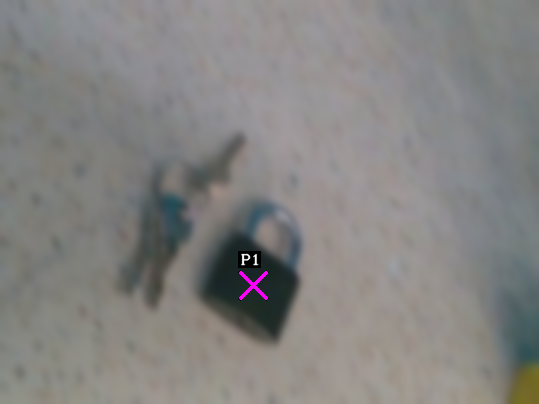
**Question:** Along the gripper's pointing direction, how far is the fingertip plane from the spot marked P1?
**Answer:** about 10.1 centimeters

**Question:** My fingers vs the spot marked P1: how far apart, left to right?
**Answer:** 1.3 centimeters to the right

